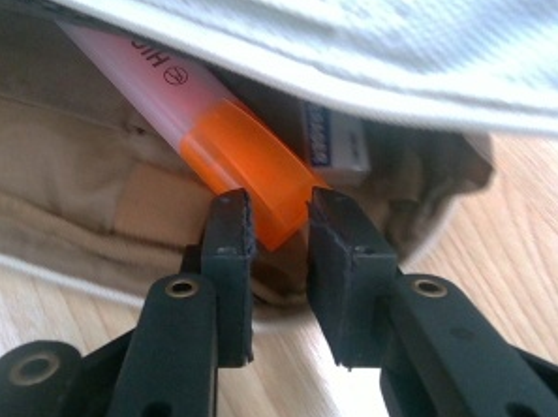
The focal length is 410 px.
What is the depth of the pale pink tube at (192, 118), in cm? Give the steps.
Actual size ≈ 2.0 cm
Opposite edges: (167, 142), (225, 88)
Size in the image = √((225 - 167)² + (142 - 88)²) = 79 px
Distance = focal length × actual size / size in the image = 410 × 2.0 / 79 = 10.4 cm
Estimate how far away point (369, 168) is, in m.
0.12
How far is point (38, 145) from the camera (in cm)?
13.3
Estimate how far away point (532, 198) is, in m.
0.14
